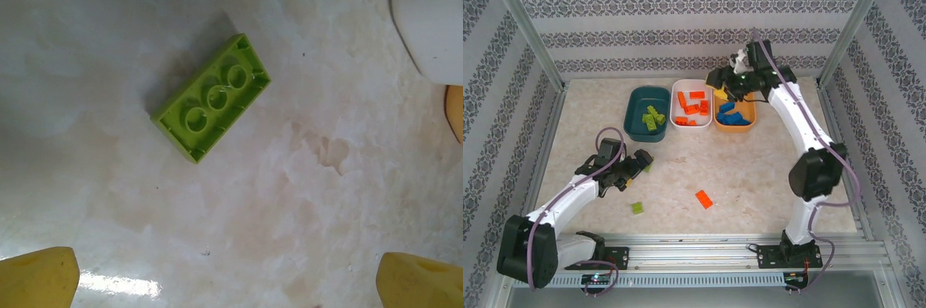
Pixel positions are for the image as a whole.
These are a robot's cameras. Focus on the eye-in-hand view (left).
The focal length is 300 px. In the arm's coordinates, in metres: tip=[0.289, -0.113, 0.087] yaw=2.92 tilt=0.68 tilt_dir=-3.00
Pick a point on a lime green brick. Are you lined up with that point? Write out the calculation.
Lime green brick: at (211, 97)
Where the gripper would land, going straight down: (138, 196)
Gap right in the picture ≈ 0.037 m
Gap up in the picture ≈ 0.048 m
Picture right, in the arm's axes = (cos(yaw), sin(yaw)) = (cos(2.92), sin(2.92)) = (-0.976, 0.220)
Picture up, in the arm's axes = (-sin(yaw), cos(yaw)) = (-0.220, -0.976)
Move = gap right × picture right + gap up × picture up = 0.037 × (-0.976, 0.220) + 0.048 × (-0.220, -0.976) = (-0.047, -0.039) m
Goal = tip + move = (0.289, -0.113) + (-0.047, -0.039) = (0.242, -0.152) m
Distance to move = √((-0.047)² + (-0.039)²) = 0.061 m
Lined up (within 0.02 m)? 0.061 ≥ 0.02, so no
